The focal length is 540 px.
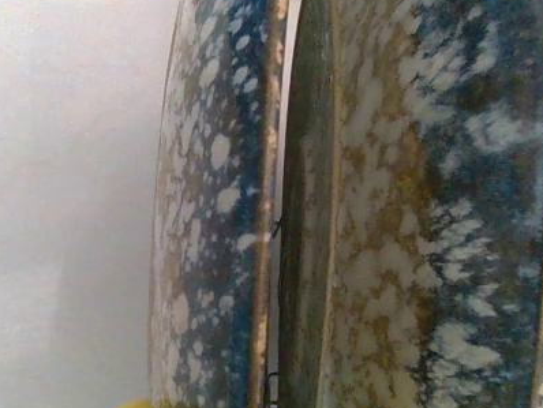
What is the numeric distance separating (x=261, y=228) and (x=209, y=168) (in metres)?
0.013

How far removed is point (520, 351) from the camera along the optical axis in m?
0.089

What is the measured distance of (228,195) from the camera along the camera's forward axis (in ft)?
0.233

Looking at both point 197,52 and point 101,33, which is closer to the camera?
point 197,52

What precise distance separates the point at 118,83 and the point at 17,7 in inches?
3.04

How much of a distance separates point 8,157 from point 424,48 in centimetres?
26.2

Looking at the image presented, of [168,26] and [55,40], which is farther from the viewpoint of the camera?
[168,26]

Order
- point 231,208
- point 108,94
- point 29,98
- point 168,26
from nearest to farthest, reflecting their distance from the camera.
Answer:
point 231,208 → point 29,98 → point 108,94 → point 168,26

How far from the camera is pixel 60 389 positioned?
0.275 m

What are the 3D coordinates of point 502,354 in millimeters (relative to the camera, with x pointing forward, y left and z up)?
(90, -38, -25)

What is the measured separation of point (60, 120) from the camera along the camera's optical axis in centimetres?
31.8

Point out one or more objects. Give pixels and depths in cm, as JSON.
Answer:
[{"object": "outermost speckled plate", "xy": [212, 228], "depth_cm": 7.3}]

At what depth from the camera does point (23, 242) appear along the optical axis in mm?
289

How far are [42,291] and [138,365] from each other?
0.224 feet

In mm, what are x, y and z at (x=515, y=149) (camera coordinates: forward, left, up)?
(91, -39, 9)

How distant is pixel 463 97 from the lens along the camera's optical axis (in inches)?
3.93

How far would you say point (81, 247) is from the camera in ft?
0.990

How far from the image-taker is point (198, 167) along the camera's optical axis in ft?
0.259
